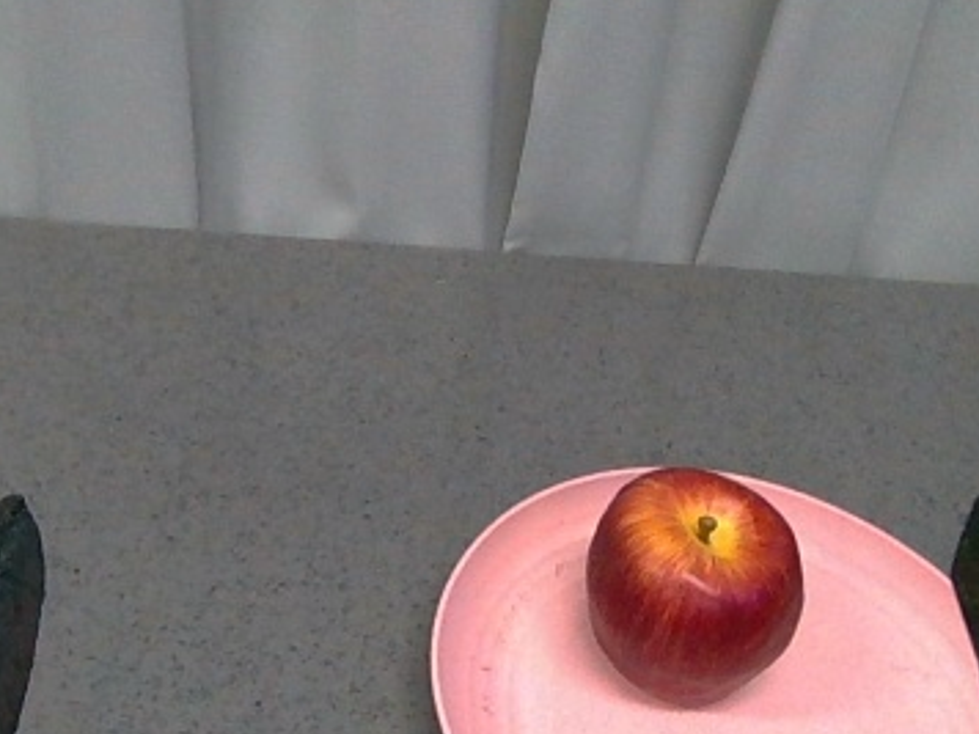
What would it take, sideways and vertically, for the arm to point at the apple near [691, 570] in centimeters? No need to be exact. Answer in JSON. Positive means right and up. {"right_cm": 10, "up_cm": -20}
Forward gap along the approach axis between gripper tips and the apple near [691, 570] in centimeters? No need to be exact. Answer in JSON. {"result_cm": 21}
